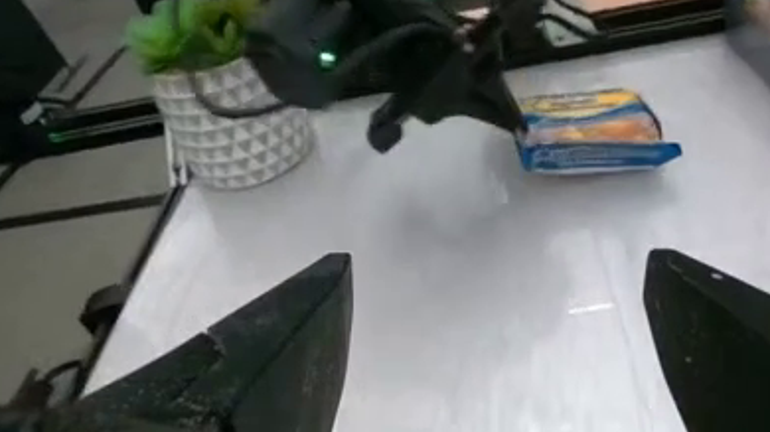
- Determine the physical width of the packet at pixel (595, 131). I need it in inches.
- approx. 4.4 in
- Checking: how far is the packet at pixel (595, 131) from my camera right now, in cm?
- approx. 50.7 cm
